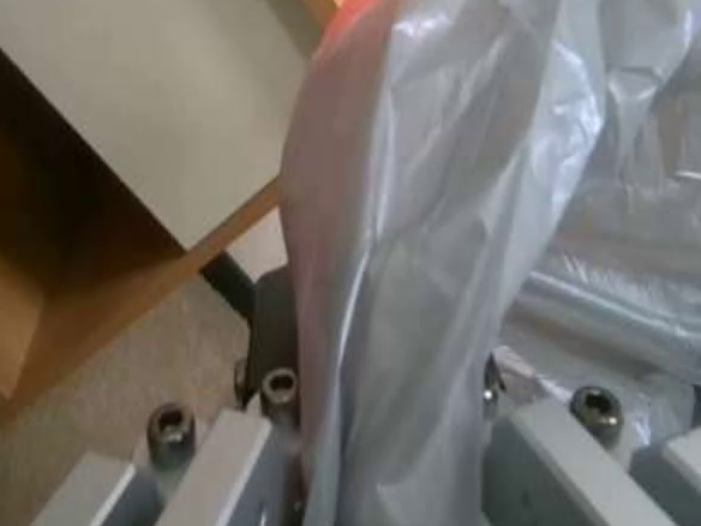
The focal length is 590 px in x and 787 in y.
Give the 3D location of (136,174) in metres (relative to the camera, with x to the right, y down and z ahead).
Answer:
(-0.138, -0.042, 0.366)

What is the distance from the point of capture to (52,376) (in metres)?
0.46

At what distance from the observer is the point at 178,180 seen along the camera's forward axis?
371mm

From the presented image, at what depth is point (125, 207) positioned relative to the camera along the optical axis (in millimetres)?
526

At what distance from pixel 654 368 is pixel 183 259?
0.32 m

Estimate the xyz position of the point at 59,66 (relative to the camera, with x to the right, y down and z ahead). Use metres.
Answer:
(-0.168, -0.085, 0.321)

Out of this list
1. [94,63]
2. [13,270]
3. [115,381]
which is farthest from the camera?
[115,381]

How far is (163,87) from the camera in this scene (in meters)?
0.34

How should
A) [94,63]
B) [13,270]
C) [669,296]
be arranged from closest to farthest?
1. [669,296]
2. [94,63]
3. [13,270]

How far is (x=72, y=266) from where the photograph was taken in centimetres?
54.4

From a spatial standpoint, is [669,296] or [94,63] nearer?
[669,296]

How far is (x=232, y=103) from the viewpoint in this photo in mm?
344

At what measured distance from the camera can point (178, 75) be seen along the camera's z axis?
0.33m

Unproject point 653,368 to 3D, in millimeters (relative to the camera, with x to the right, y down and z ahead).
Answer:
(79, 20, 160)

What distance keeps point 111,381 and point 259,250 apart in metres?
0.28

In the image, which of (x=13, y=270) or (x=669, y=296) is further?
(x=13, y=270)

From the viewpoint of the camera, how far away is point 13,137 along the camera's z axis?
1.840ft

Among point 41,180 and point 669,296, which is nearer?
point 669,296

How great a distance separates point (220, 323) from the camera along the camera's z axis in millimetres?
839

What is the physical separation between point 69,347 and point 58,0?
0.765 feet

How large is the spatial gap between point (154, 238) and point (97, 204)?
16.2 centimetres

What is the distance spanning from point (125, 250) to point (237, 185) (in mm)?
157

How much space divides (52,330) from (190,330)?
0.961 ft
